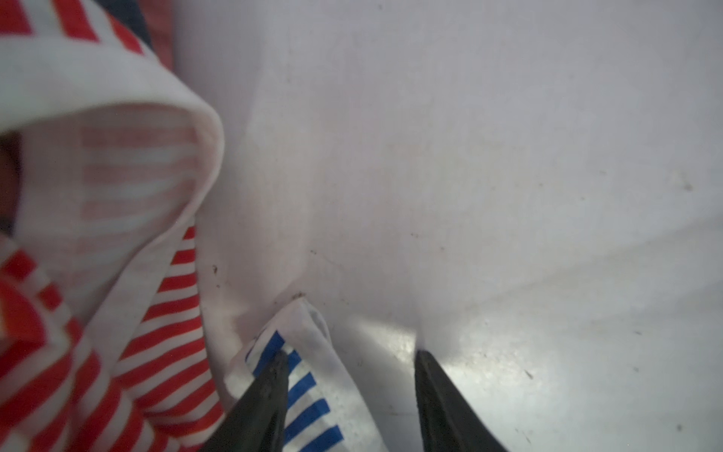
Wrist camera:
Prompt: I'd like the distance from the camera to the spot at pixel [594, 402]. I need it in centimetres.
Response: 8.9 cm

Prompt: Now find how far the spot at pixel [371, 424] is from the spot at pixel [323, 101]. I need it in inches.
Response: 4.3 in

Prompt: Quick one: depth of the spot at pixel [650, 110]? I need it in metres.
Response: 0.065 m

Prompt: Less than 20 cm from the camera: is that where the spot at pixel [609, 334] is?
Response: yes

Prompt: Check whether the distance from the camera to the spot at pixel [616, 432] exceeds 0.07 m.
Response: yes

